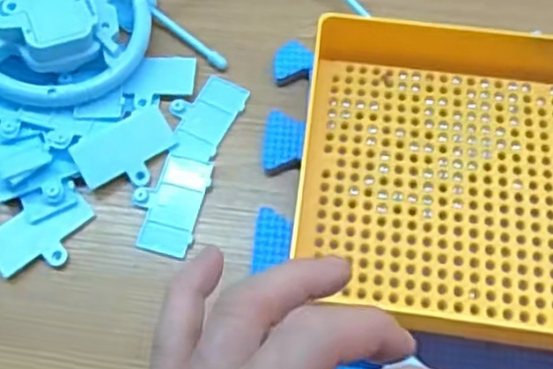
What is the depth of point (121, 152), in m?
0.352
